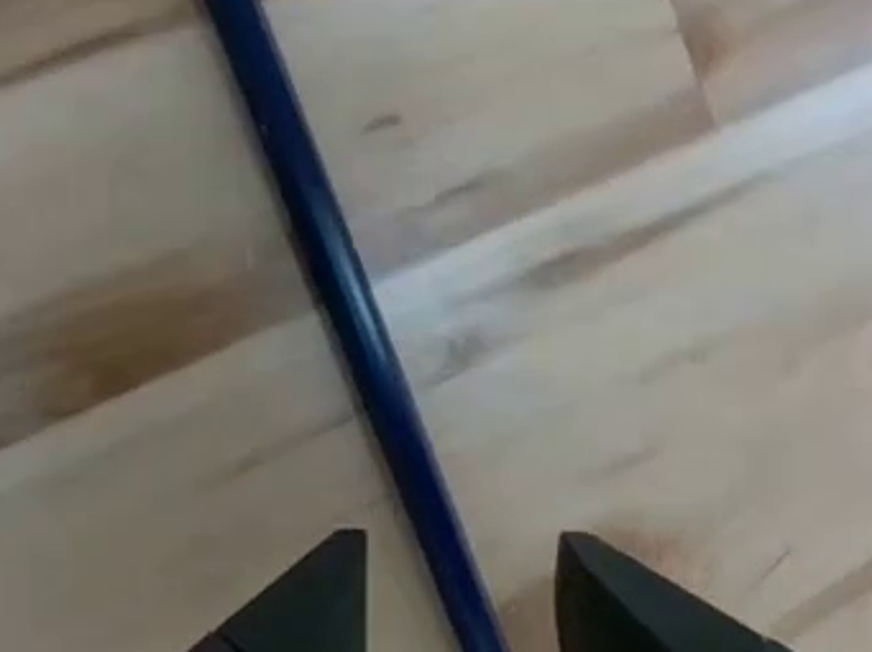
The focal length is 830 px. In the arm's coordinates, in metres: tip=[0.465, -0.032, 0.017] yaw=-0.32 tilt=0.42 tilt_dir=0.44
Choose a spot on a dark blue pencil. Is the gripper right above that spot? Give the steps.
Dark blue pencil: pixel (343, 295)
Where the gripper would land: (417, 541)
Gap right in the image ≈ -0.012 m
Gap up in the image ≈ 0.039 m
Image right, in the arm's axes = (cos(yaw), sin(yaw)) = (cos(-0.32), sin(-0.32)) = (0.949, -0.315)
Image up, in the arm's axes = (-sin(yaw), cos(yaw)) = (0.315, 0.949)
Move = gap right * image right + gap up * image up = -0.012 * (0.949, -0.315) + 0.039 * (0.315, 0.949) = (0.001, 0.041) m
Goal = tip + move = (0.465, -0.032) + (0.001, 0.041) = (0.466, 0.009) m
Length of the move = sqrt(0.001^2 + 0.041^2) = 0.041 m
Lined up (within 0.02 m)? 0.041 >= 0.02, so no
